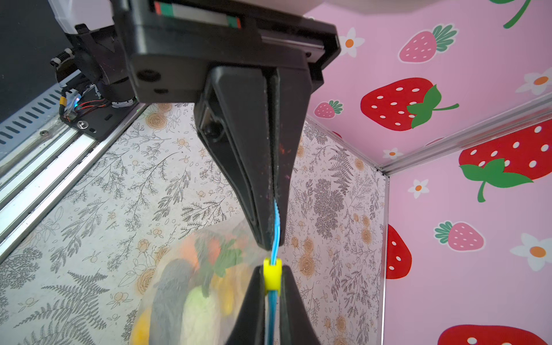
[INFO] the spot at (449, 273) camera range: 44.9cm
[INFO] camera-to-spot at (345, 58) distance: 49.8cm
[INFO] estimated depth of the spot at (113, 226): 32.7cm
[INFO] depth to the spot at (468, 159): 52.5cm
